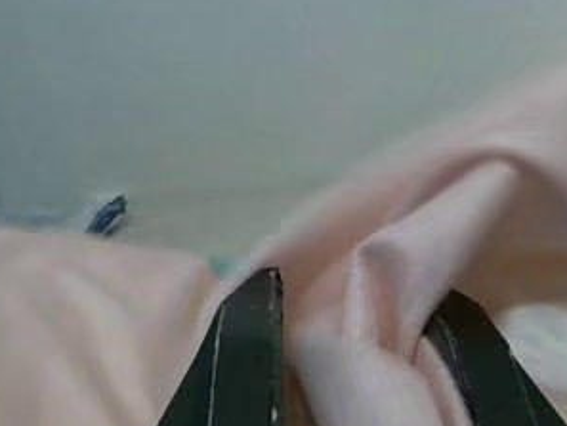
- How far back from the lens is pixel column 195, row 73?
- about 90.3 centimeters
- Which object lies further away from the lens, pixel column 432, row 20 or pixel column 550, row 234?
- pixel column 432, row 20
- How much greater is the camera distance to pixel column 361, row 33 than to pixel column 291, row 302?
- about 73.3 centimeters
